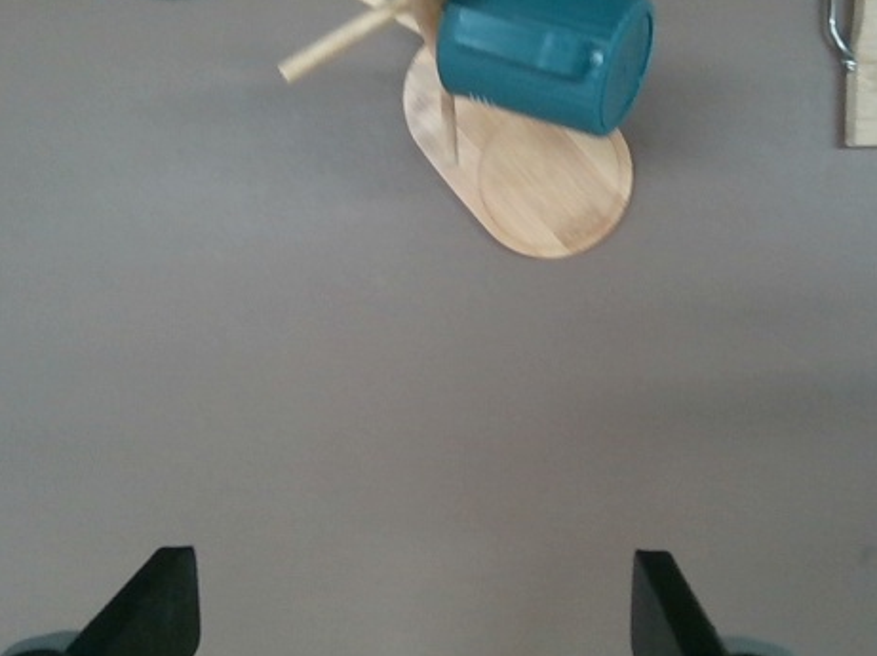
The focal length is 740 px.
> How far off is the teal cup from whoever took this picture? Reply in plain English.
Relative to the camera, the teal cup sits at a depth of 36.7 centimeters.
> Is the teal cup leftward or rightward of the gripper? Reply in plain English.
The teal cup is positioned to the gripper's right.
> As seen by the hand camera, should the hand move up or down to line up on the teal cup? Reply in plain English.
In the wrist camera frame, the gripper points at the teal cup by going up.
